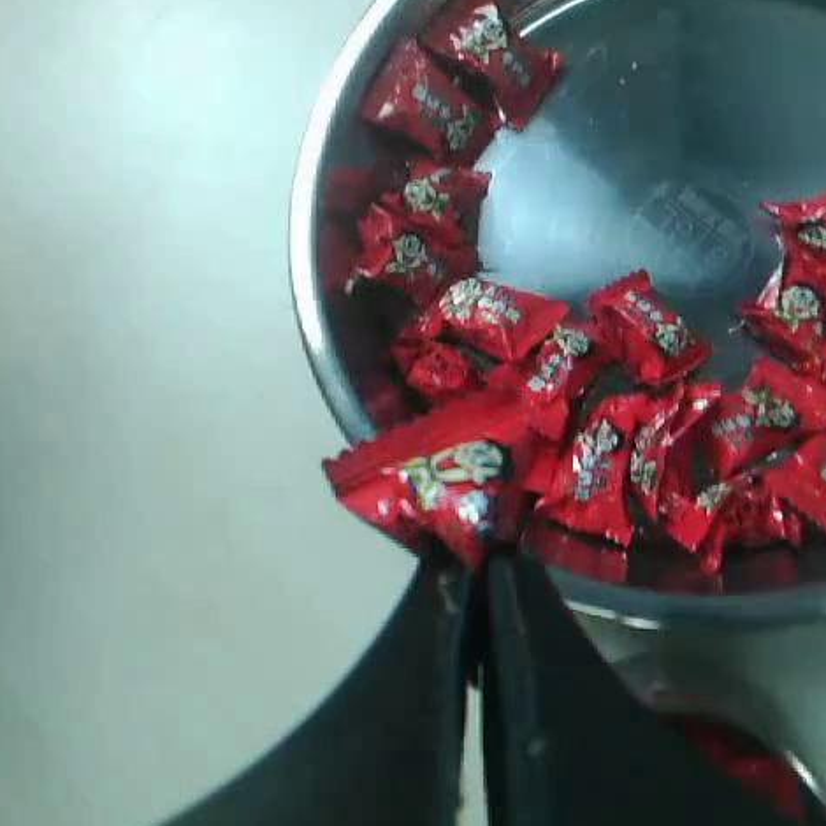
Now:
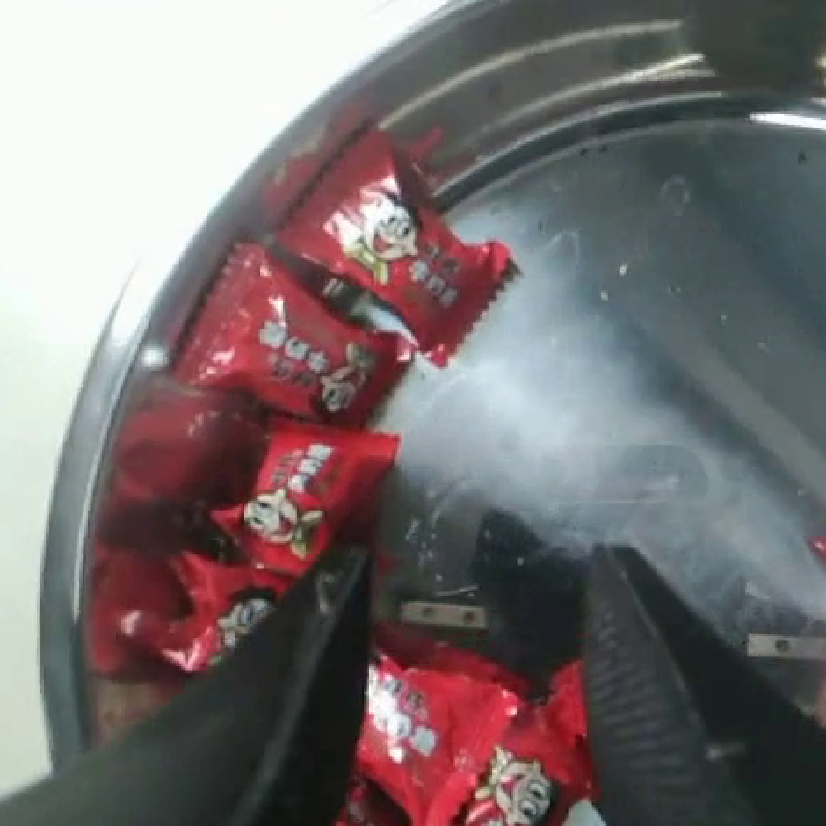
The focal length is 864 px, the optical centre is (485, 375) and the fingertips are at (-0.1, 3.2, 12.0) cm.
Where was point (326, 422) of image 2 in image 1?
[448, 157]
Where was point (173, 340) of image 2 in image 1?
[363, 91]
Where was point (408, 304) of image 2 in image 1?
[501, 79]
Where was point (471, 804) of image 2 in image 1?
[542, 346]
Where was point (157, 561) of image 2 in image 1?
[352, 226]
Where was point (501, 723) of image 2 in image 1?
[559, 313]
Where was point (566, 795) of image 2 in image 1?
[598, 345]
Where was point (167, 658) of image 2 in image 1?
[359, 274]
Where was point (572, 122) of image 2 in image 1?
out of view
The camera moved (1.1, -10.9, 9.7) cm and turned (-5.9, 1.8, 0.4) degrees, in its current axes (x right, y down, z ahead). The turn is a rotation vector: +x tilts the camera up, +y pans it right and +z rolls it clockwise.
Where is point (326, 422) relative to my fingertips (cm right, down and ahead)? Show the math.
Same point in image 1: (448, 157)
Lens distortion: small
With the camera's turn undone = (448, 157) rotated by (5.9, -1.8, -0.4) degrees = (417, 59)
Parallax in y = 59 - 422 = -363 px
Pixels from centre = 59 - 375 = -316 px
Depth = (focal length * move down - pixels from centre * move ahead) / parallax = (864 * (-10.9) - (-316) * 9.7) / (-363) = (-9417.6 - (-3065.2)) / (-363) = -6352.4 / (-363) = 17.5 cm
Right of the camera = (x - centre x) * depth / focal length = (326 - 485) * 17.5 / 864 = -3.2 cm
Down from the camera = (y - centre y) * depth / focal length = (422 - 375) * 17.5 / 864 = 1.0 cm
Offset = (right, down, depth) - fingertips = (-3.2, 1.0, 17.5) - (-0.1, 3.2, 12.0) = (-3.1, -2.2, 5.5) cm
Between the fingers? no
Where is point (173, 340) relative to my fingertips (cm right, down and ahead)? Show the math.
Same point in image 1: (363, 91)
Lens distortion: small
With the camera's turn undone = (363, 91) rotated by (5.9, -1.8, -0.4) degrees = (327, -12)
Parallax in y = -12 - 340 = -352 px
Pixels from centre = -12 - 375 = -387 px
Depth = (focal length * move down - pixels from centre * move ahead) / parallax = (864 * (-10.9) - (-387) * 9.7) / (-352) = (-9417.6 - (-3753.9)) / (-352) = -5663.7 / (-352) = 16.1 cm
Right of the camera = (x - centre x) * depth / focal length = (173 - 485) * 16.1 / 864 = -5.8 cm
Down from the camera = (y - centre y) * depth / focal length = (340 - 375) * 16.1 / 864 = -0.7 cm
Offset = (right, down, depth) - fingertips = (-5.8, -0.7, 16.1) - (-0.1, 3.2, 12.0) = (-5.7, -3.9, 4.1) cm
Between the fingers? no
